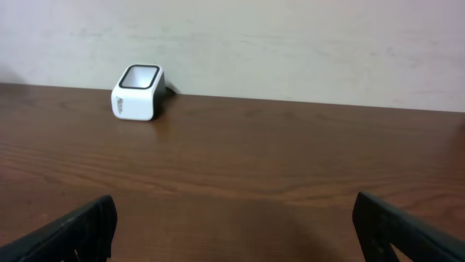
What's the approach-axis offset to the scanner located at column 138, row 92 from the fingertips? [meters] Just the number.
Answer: 0.373
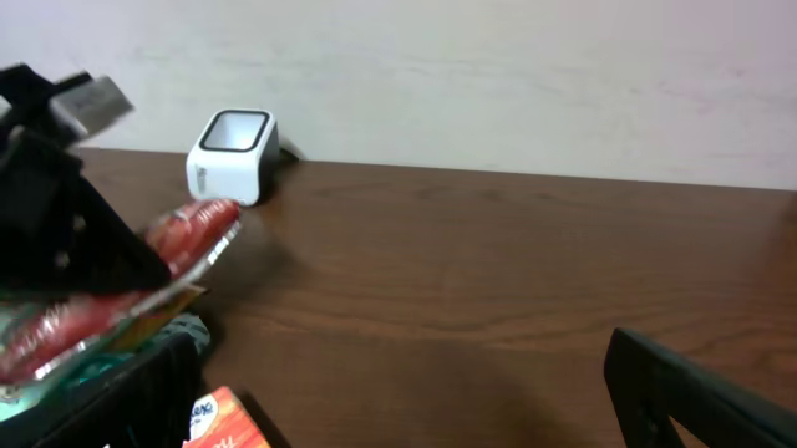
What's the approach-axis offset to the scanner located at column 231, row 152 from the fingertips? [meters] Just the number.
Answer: 0.388
